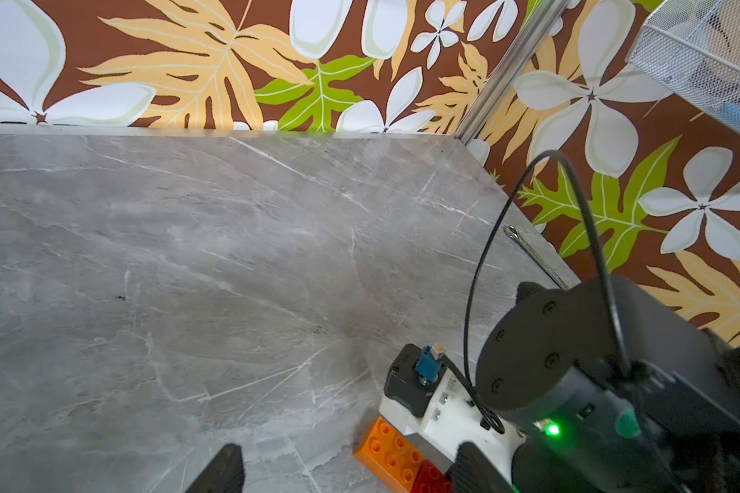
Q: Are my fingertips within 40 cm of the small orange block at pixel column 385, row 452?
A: Yes
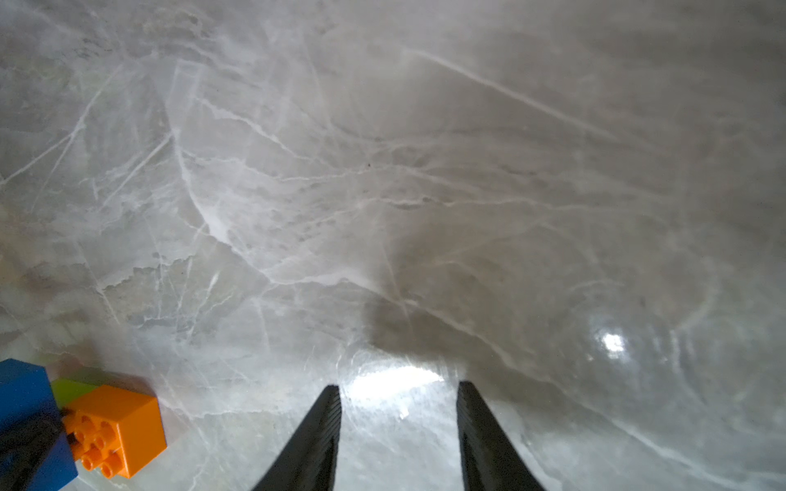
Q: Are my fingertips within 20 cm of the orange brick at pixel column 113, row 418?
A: Yes
